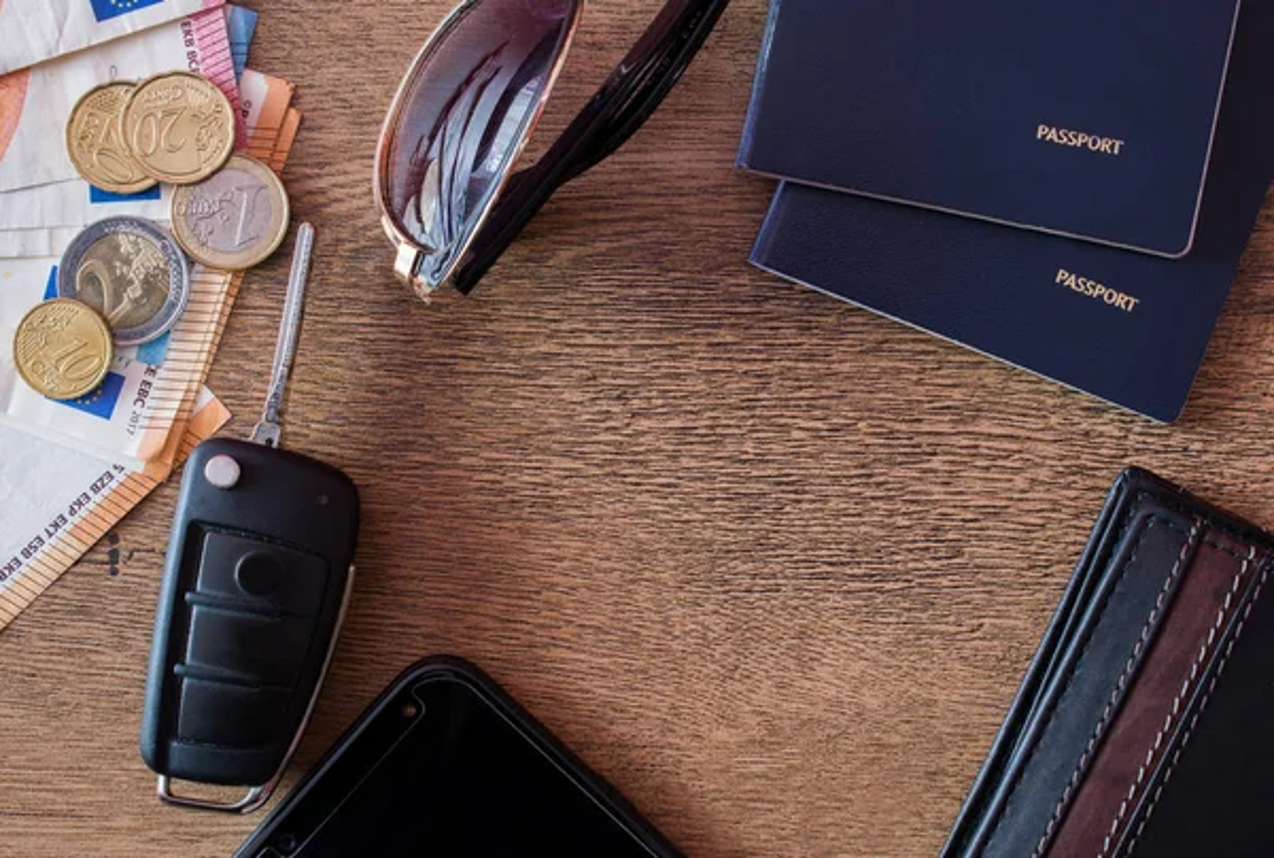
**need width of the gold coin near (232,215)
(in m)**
0.023 meters.

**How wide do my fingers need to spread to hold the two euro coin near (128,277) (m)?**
0.026 meters.

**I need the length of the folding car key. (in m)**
0.109 meters.

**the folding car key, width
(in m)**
0.034 meters.

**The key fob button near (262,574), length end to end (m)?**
0.024 meters.

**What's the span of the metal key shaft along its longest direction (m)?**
0.044 meters.

